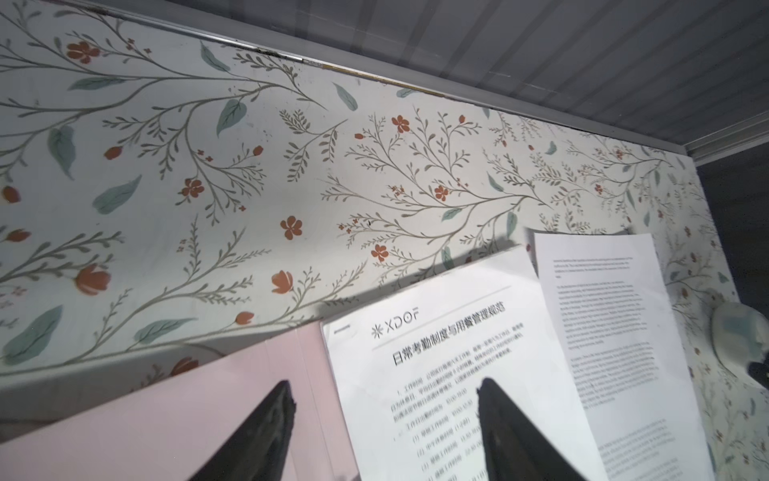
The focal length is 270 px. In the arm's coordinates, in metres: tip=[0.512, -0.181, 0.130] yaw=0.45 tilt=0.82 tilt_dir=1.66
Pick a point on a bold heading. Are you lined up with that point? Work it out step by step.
Bold heading: at (449, 333)
Where the gripper would land if it went straight down: (328, 362)
Offset right in the picture ≈ 0.104 m
Offset up in the picture ≈ 0.016 m
Picture right, in the arm's axes = (cos(yaw), sin(yaw)) = (cos(0.45), sin(0.45)) = (0.900, 0.435)
Picture up, in the arm's axes = (-sin(yaw), cos(yaw)) = (-0.435, 0.900)
Move = offset right × picture right + offset up × picture up = 0.104 × (0.900, 0.435) + 0.016 × (-0.435, 0.900) = (0.087, 0.060) m
Target = tip + move = (0.512, -0.181) + (0.087, 0.060) = (0.599, -0.121) m
Distance to move = √(0.087² + 0.060²) = 0.106 m
Lined up (within 0.02 m)? 0.106 ≥ 0.02, so no
